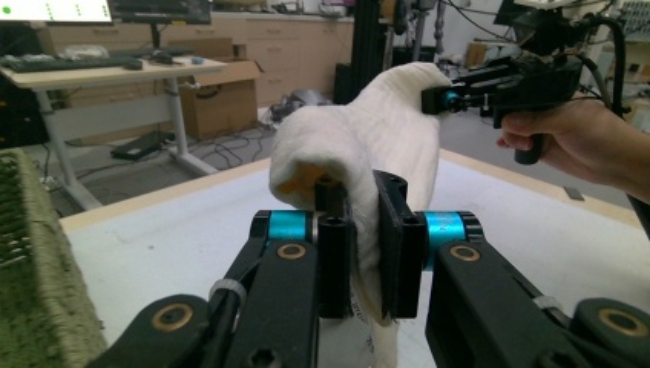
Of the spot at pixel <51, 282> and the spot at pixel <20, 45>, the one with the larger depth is the spot at pixel <20, 45>.
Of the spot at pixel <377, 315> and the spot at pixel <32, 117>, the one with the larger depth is the spot at pixel <32, 117>.
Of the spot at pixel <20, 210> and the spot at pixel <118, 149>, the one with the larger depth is the spot at pixel <118, 149>.
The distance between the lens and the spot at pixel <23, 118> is 2.16 m.
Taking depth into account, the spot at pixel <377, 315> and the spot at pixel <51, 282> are 0.18 m apart.
